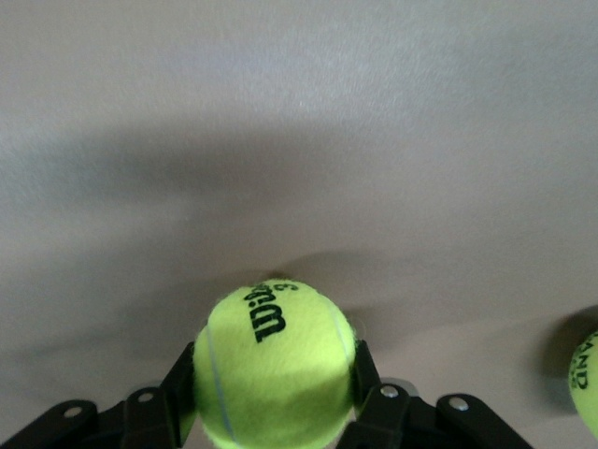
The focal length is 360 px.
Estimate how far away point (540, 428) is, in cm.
20.4
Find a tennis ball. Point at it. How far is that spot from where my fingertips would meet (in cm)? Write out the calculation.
Where the fingertips would meet: pixel (277, 357), depth ≈ 16.4 cm
Tennis ball: pixel (275, 348), depth ≈ 12.5 cm
Ahead = object depth − fingertip depth = 12.5 − 16.4 = -3.9 cm
Right of the fingertips ≈ 0.2 cm
Down from the fingertips ≈ -1.7 cm
Total distance = √(ahead² + right² + down²) = √((-3.9)² + 0.2² + (-1.7)²) = 4.3 cm
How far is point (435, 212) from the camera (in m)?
0.165
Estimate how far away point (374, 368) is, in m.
0.132
